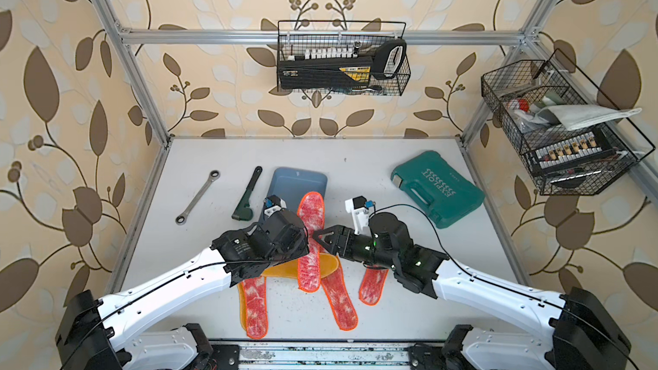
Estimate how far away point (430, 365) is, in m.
0.745
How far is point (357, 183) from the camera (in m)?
1.091
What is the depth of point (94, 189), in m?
0.863
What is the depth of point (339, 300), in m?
0.844
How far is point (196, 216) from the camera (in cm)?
101.5
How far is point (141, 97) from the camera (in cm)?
109.8
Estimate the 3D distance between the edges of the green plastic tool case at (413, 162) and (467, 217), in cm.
24.2
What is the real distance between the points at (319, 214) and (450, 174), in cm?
53.5
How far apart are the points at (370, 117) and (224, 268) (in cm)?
86.9
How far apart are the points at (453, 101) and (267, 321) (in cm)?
94.7
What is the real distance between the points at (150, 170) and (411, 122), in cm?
100.6
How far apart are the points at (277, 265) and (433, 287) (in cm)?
28.7
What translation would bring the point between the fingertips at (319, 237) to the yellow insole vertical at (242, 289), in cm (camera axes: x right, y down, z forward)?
-20.2, 15.7, 7.7
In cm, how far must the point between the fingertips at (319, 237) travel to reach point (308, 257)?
5.5
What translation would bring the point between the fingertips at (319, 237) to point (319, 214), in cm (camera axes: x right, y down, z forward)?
0.2, -5.5, 0.8
